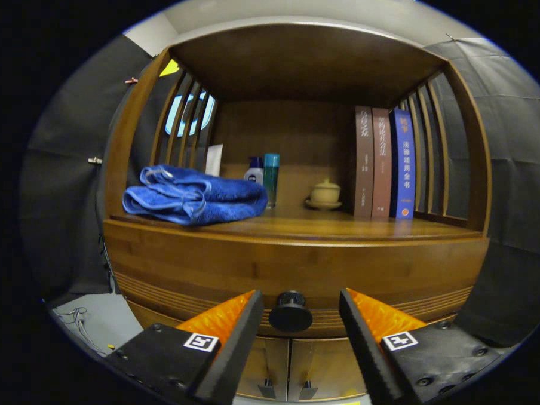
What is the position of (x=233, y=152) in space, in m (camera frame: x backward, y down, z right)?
(-0.542, -0.163, -0.107)

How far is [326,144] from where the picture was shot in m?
0.50

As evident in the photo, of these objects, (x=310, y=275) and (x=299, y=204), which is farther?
(x=299, y=204)

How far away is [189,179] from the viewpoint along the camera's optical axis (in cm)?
25.0

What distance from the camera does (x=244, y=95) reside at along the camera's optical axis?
50.3 centimetres

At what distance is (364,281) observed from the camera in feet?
0.51

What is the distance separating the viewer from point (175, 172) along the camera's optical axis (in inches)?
11.59

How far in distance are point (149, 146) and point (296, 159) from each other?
0.88 m

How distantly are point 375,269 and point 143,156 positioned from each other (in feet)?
3.83

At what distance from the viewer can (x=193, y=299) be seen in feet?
0.59

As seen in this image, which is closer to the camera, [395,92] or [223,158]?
[395,92]

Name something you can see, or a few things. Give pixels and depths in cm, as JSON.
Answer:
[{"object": "saucer", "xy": [324, 206], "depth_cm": 41.9}, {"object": "knobbed drawer", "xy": [290, 312], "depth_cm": 12.6}, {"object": "folded blue towel", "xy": [194, 196], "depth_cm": 22.0}, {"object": "wooden cabinet", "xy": [298, 265], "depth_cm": 16.5}]

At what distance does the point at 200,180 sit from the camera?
0.753 feet

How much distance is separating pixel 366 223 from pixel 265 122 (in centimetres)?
43.7

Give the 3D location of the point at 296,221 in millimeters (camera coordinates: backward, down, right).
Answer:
(-263, 29, 36)

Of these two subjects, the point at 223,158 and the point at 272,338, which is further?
the point at 223,158

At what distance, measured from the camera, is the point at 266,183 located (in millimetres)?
458

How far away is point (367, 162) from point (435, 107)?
0.690 ft
